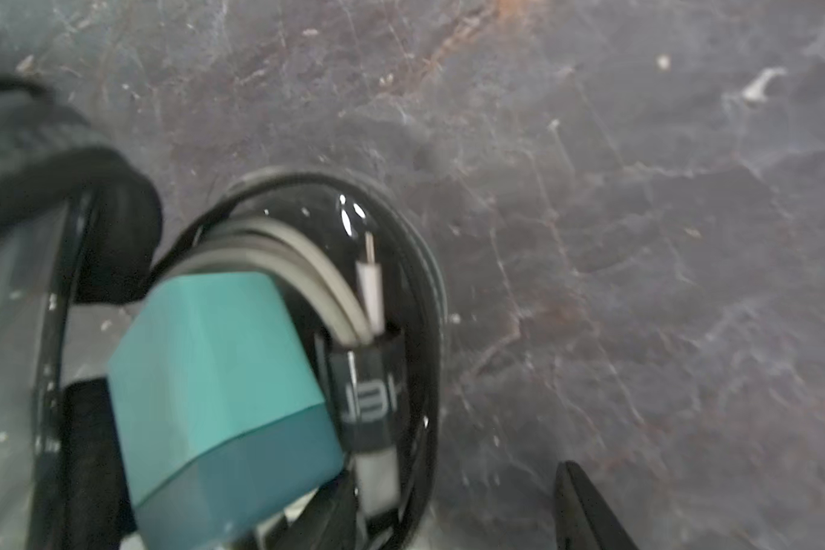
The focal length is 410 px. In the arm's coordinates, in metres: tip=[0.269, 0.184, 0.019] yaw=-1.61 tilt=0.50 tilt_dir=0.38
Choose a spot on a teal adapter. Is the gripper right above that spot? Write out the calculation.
Teal adapter: at (231, 445)
Spot straight below the gripper: (459, 480)
Error right in the picture ≈ -0.032 m
Error up in the picture ≈ 0.023 m
Picture right, in the arm's axes = (cos(yaw), sin(yaw)) = (cos(-1.61), sin(-1.61)) = (-0.039, -0.999)
Picture up, in the arm's axes = (-sin(yaw), cos(yaw)) = (0.999, -0.039)
Move = error right * picture right + error up * picture up = -0.032 * (-0.039, -0.999) + 0.023 * (0.999, -0.039) = (0.024, 0.031) m
New position = tip + move = (0.269, 0.184) + (0.024, 0.031) = (0.293, 0.215) m
Distance to move = sqrt(0.024^2 + 0.031^2) = 0.039 m
Lined up (within 0.02 m)? 0.039 >= 0.02, so no
